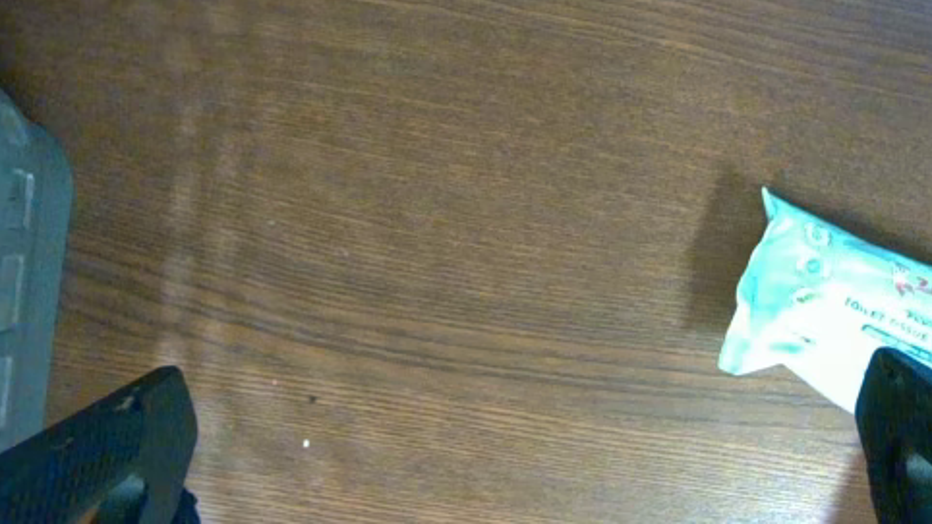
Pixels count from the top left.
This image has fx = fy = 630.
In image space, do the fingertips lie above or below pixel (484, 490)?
Above.

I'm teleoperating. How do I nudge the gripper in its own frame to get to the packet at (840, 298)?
Right 13.9 centimeters, down 8.9 centimeters, forward 14.3 centimeters.

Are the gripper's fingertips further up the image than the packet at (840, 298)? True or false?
False.

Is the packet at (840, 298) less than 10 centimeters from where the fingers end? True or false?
False.

